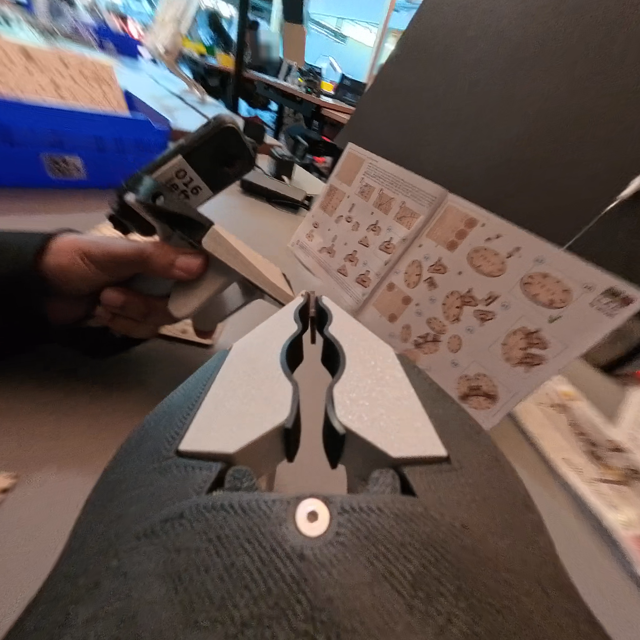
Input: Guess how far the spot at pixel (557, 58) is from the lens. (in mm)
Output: 273 mm
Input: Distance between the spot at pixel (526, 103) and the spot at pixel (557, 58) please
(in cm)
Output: 4.1 cm
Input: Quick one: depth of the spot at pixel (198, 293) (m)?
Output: 0.163 m
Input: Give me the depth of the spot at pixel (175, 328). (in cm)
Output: 26.2 cm
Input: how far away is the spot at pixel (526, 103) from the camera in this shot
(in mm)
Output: 284 mm
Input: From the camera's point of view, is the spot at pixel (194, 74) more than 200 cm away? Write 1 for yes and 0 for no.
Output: 1
